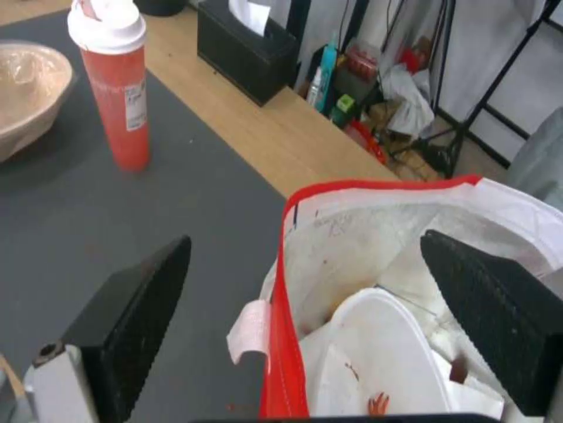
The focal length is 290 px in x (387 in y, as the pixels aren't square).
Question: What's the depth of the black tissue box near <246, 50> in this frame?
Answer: 61.8 cm.

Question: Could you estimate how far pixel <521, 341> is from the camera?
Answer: 7.3 cm.

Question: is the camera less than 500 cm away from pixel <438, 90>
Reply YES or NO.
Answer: YES.

